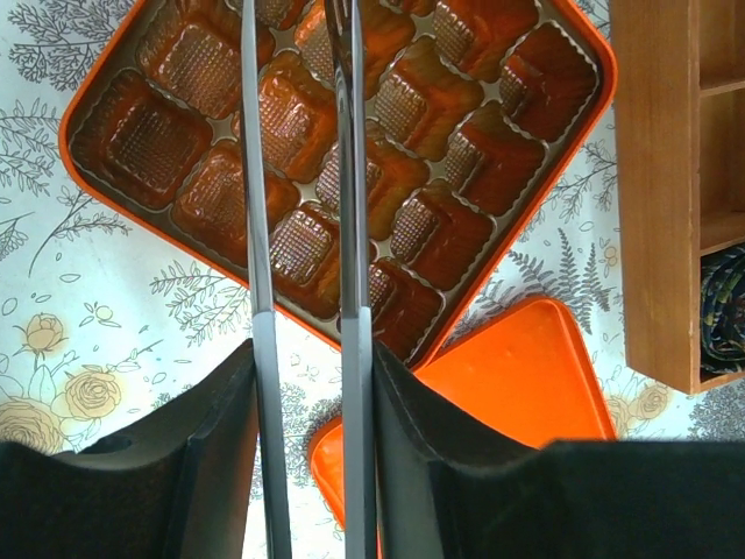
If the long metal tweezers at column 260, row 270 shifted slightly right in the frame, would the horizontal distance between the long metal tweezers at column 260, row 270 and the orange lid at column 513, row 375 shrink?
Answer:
Yes
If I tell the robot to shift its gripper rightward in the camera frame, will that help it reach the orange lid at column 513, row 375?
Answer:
Yes
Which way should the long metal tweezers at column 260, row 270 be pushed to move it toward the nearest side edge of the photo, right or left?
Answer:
Left
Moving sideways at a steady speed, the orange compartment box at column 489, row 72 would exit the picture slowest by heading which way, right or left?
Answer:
Left
